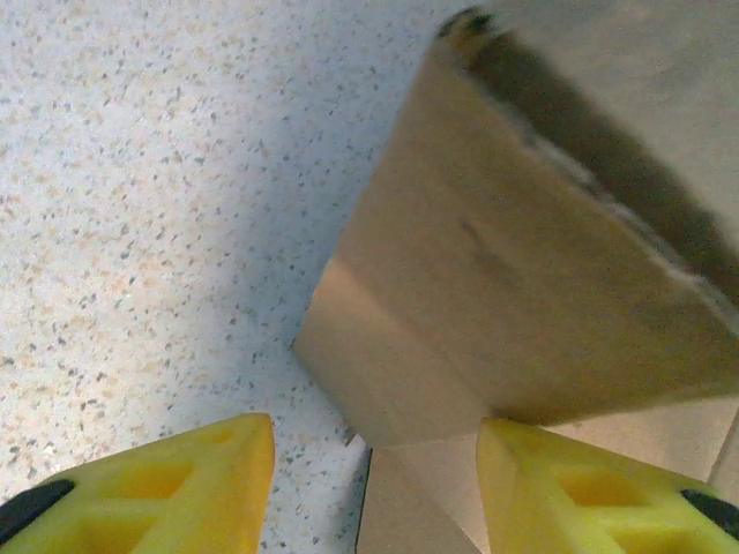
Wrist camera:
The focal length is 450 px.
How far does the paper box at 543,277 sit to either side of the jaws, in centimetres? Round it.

right by 2 cm

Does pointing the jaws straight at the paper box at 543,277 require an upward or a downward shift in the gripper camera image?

up

